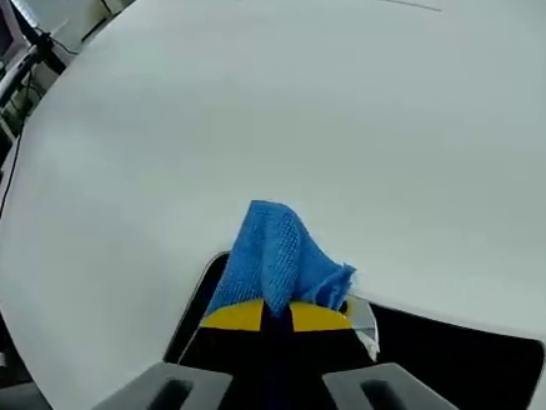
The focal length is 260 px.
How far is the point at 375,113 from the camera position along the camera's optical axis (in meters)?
0.183

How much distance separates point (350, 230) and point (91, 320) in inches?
8.22

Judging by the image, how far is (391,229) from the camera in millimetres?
147

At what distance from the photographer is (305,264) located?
0.120 m

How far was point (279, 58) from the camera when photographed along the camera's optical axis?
23.4 cm

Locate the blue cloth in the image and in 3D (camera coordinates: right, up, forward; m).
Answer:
[279, 261], at (0.003, -0.025, 0.114)

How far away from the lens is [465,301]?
0.116 m

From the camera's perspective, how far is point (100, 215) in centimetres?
20.2

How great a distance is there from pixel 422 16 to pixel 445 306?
0.323 m

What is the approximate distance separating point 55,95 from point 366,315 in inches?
25.00

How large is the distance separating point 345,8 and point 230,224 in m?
0.303

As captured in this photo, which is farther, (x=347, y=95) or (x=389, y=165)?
(x=347, y=95)

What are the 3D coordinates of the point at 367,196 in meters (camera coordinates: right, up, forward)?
(0.060, 0.004, 0.159)

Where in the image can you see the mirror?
(460,374)

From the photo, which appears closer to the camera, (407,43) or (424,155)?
(424,155)

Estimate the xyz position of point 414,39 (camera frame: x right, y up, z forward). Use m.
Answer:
(0.155, 0.172, 0.211)

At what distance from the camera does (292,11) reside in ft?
0.902

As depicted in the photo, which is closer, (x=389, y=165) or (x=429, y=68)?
(x=389, y=165)

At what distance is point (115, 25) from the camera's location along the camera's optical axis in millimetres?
467
